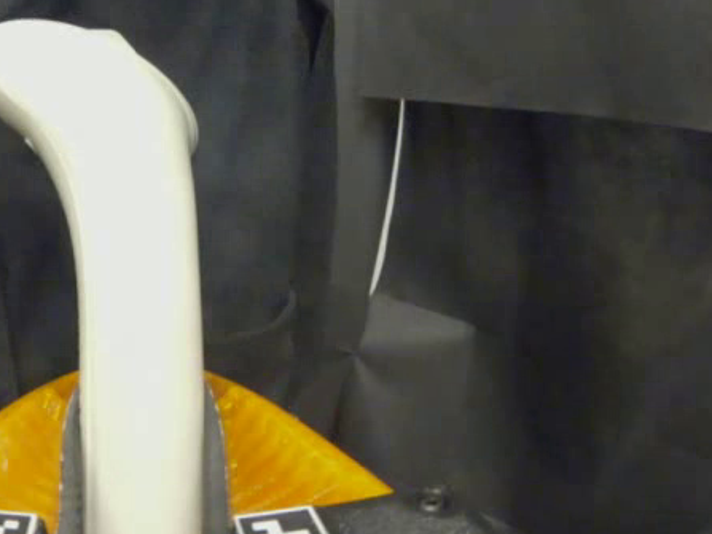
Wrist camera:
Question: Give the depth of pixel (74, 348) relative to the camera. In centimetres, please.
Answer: 20.0 cm.

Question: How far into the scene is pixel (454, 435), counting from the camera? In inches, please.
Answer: 33.3 in.

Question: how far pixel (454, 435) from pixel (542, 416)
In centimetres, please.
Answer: 17.9 cm.

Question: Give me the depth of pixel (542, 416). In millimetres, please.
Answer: 726 mm.

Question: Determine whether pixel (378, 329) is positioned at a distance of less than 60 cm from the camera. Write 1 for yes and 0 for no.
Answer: 0

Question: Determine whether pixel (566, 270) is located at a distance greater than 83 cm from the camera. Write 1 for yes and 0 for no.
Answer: 0

